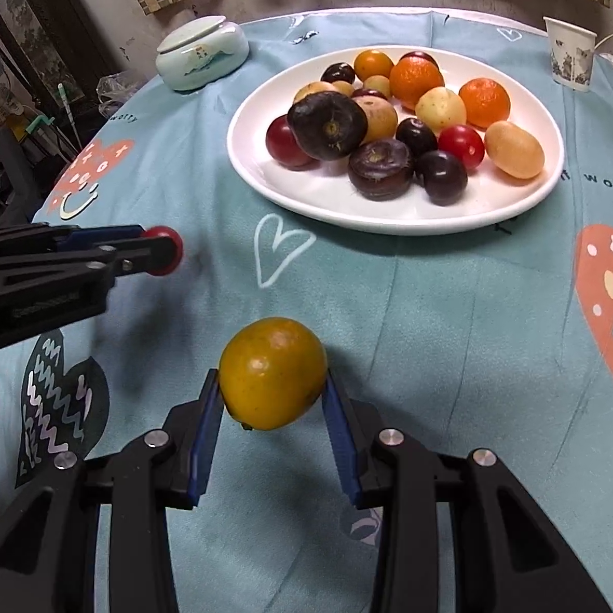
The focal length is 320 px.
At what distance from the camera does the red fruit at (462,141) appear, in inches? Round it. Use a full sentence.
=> Measured from the camera, the red fruit at (462,141) is 6 in away.
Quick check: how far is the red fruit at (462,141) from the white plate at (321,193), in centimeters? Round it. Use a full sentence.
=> The vector from the red fruit at (462,141) to the white plate at (321,193) has a length of 10 cm.
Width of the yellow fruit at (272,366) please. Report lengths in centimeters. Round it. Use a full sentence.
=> For the yellow fruit at (272,366), the width is 4 cm.
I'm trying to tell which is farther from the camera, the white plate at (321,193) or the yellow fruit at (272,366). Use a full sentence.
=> Of the white plate at (321,193) and the yellow fruit at (272,366), the one with the larger depth is the white plate.
